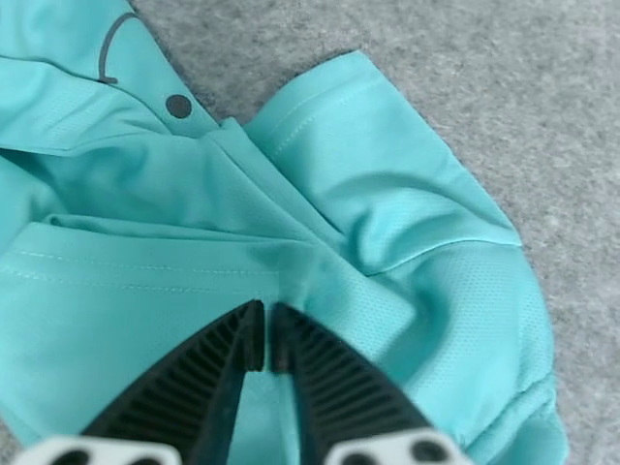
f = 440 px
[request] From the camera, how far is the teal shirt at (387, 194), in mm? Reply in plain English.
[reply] Measured from the camera, the teal shirt at (387, 194) is 145 millimeters away.
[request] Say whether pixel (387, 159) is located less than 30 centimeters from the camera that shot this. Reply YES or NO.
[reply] YES
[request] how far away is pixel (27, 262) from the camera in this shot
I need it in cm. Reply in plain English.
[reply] Relative to the camera, pixel (27, 262) sits at a depth of 13.6 centimeters.
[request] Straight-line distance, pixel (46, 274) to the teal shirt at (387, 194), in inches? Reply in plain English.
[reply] Pixel (46, 274) and the teal shirt at (387, 194) are 4.4 inches apart.
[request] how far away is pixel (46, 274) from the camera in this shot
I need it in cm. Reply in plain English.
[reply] From the lens, pixel (46, 274) is about 13.6 centimeters away.
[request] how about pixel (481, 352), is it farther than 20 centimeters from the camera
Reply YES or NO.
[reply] NO
